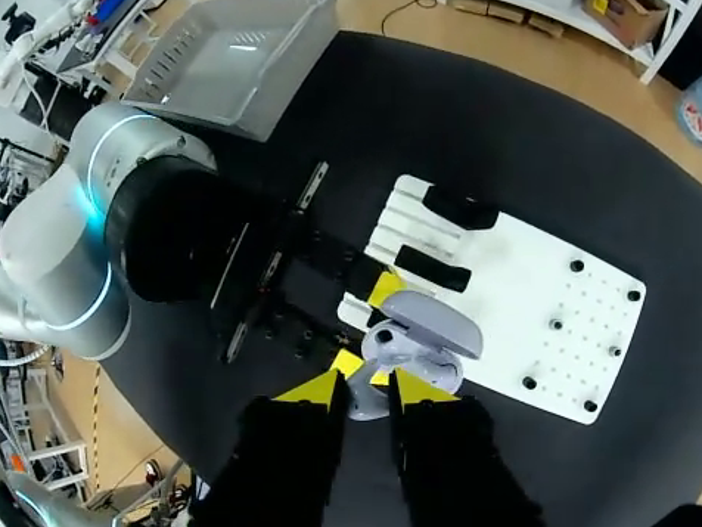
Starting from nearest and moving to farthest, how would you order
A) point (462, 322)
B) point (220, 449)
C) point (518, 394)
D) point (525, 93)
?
point (462, 322) < point (518, 394) < point (525, 93) < point (220, 449)

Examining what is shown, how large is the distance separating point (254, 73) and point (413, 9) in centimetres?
135.3

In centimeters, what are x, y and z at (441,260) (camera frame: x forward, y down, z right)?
(28.1, -0.3, 8.4)

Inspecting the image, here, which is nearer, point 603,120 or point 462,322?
point 462,322

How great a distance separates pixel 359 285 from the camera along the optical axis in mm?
150

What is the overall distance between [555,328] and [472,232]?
0.400ft

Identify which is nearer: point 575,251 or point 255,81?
point 575,251

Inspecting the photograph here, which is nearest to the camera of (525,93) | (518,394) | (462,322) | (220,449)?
(462,322)

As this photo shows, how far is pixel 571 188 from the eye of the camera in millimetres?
258

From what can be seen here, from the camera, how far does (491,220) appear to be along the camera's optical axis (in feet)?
0.794

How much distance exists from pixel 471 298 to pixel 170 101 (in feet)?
1.896

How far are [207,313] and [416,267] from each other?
0.257 m

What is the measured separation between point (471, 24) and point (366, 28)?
51.8 cm

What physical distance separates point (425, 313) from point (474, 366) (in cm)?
17.5

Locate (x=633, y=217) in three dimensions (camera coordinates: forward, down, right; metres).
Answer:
(0.232, -0.050, 0.304)

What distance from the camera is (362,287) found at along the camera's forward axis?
5.89 inches

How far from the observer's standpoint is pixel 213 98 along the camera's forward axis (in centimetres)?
41.2

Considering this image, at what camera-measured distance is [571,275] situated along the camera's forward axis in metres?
0.244

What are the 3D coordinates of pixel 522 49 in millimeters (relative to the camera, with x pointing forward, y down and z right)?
(1011, -983, 759)

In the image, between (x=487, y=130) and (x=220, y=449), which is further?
(x=220, y=449)

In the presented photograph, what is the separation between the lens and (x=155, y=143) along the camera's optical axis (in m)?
0.172

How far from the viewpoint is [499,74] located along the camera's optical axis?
0.294 m

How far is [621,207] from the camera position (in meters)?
0.238
